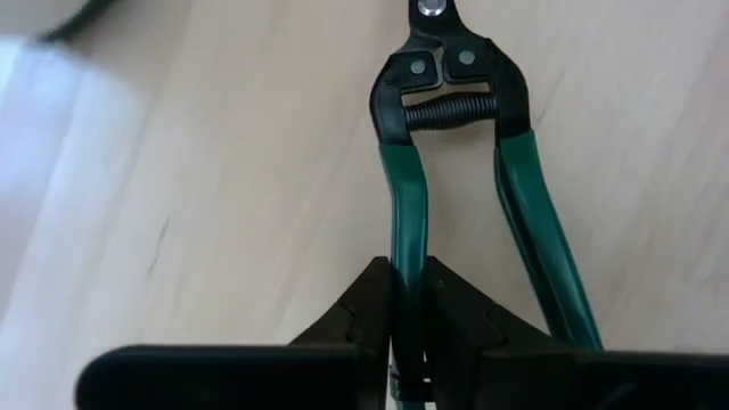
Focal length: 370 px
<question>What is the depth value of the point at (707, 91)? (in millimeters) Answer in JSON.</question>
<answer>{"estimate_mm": 107}</answer>
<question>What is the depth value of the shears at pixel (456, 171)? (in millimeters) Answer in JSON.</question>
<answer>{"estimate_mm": 123}</answer>
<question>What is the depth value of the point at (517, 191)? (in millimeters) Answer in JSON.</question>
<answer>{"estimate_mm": 101}</answer>
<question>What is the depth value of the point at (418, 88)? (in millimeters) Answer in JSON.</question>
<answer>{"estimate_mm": 108}</answer>
